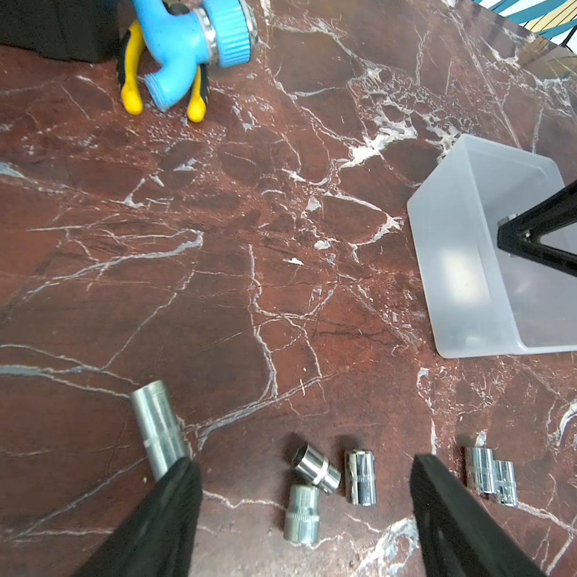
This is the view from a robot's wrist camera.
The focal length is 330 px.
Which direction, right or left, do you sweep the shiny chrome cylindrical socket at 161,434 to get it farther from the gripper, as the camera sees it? left
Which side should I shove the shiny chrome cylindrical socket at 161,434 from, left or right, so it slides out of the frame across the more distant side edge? left
